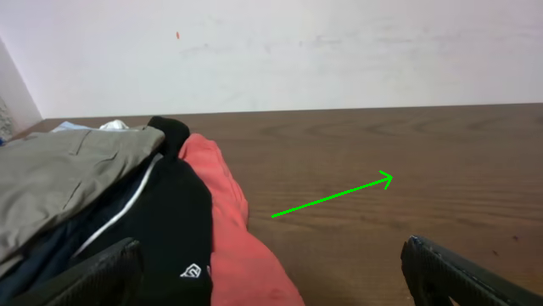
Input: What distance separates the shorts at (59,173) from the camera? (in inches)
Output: 13.4 inches, roughly.
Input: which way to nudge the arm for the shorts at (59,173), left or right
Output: Left for the shorts at (59,173).
